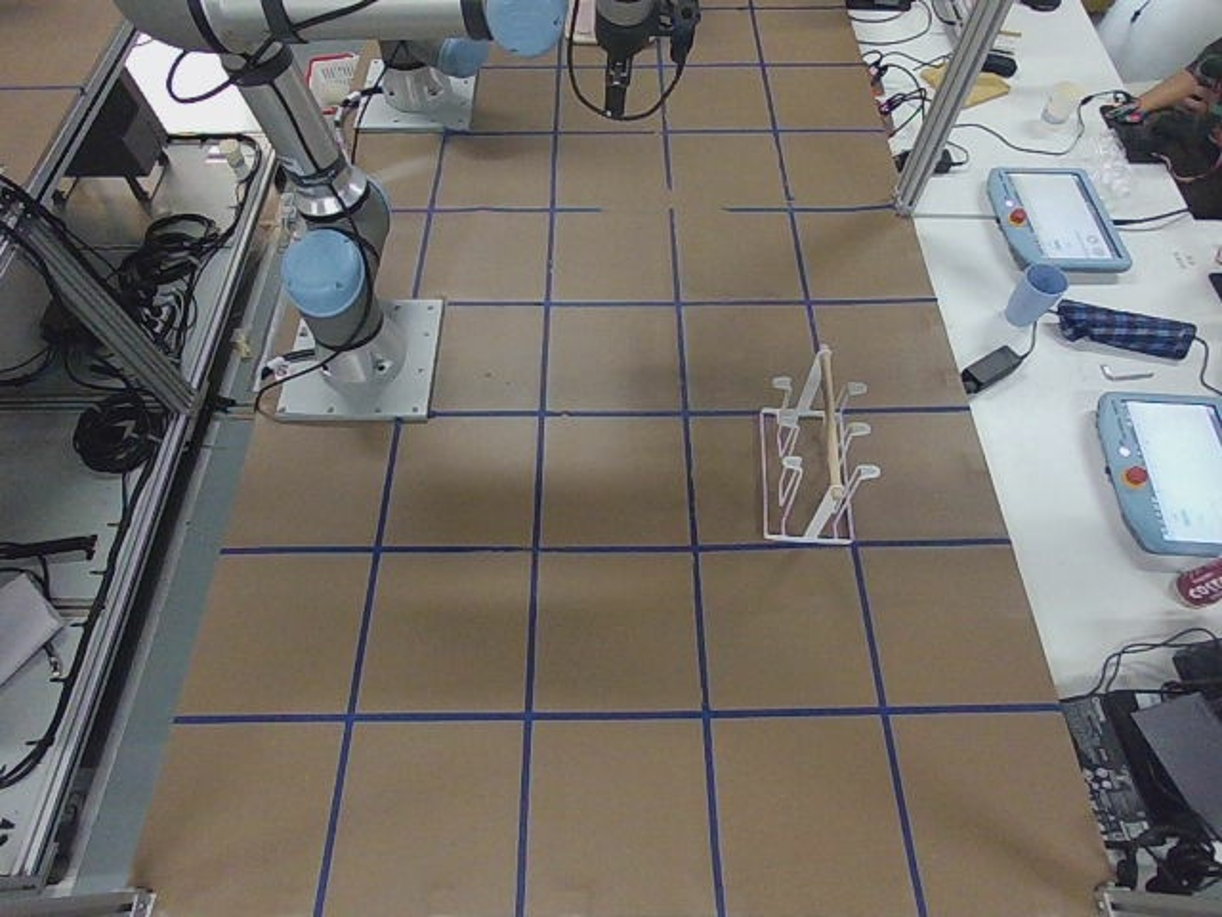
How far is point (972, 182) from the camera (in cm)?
156.1
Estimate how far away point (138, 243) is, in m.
2.29
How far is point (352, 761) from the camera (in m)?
0.92
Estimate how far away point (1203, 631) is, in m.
1.05
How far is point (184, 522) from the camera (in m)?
1.96
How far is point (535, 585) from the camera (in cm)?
103.2
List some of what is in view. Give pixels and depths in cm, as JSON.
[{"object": "blue cup on desk", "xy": [1043, 283], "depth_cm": 131.2}, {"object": "aluminium frame post", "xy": [976, 42], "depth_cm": 110.6}, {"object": "white cup rack", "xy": [810, 482], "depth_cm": 110.7}, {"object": "blue plaid pouch", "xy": [1112, 329], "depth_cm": 131.0}, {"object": "black laptop", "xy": [1150, 761], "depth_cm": 90.3}]
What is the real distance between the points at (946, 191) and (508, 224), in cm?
95.1
